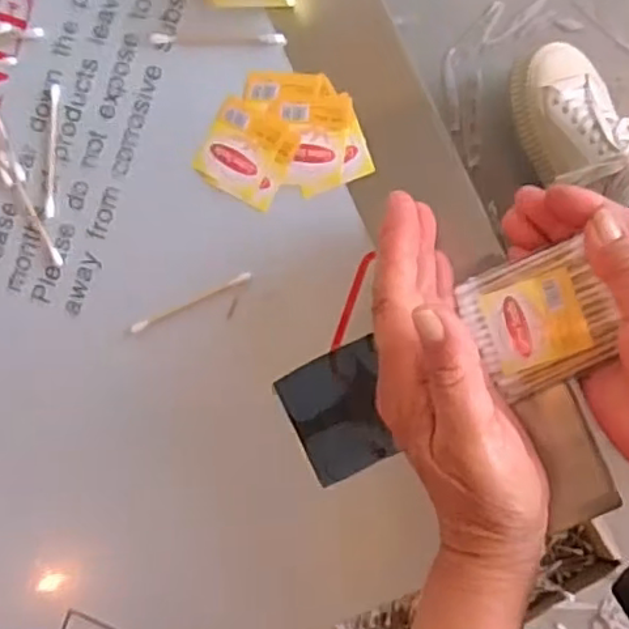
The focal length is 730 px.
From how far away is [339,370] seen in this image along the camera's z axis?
37.1 cm

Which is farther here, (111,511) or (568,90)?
(568,90)

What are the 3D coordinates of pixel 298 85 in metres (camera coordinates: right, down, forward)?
(-0.007, -0.117, 0.378)

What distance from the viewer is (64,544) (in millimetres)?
416

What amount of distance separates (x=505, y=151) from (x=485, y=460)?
23.49 inches

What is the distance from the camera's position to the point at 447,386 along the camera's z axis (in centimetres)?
27.0

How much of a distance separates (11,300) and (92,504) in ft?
0.389

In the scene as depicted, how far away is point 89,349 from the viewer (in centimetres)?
40.9

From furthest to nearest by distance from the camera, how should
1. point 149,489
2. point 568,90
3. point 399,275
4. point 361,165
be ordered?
point 568,90
point 149,489
point 361,165
point 399,275

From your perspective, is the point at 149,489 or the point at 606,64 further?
the point at 606,64

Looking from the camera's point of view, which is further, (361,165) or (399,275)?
(361,165)

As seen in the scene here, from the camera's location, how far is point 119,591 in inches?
16.04

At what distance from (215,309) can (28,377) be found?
0.363 feet

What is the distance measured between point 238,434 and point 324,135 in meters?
0.159

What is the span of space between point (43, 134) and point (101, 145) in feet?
0.111

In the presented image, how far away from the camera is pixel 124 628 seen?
0.404m

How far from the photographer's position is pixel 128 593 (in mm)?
406

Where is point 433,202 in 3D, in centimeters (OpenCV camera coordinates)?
(5.9, -5.5, 35.6)

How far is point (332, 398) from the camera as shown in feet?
1.222

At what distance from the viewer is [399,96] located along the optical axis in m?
0.363

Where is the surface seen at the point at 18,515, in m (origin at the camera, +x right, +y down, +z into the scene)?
(-0.159, 0.110, 0.425)

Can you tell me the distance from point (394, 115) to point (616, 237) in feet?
0.413

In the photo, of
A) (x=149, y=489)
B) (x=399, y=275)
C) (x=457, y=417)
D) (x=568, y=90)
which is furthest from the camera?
(x=568, y=90)
